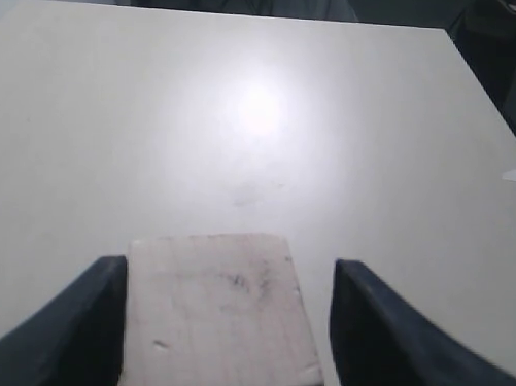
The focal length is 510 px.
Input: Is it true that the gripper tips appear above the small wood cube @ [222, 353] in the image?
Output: Yes.
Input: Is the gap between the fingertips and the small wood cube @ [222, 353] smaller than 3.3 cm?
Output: Yes.
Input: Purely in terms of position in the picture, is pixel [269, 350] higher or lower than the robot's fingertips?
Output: Lower.
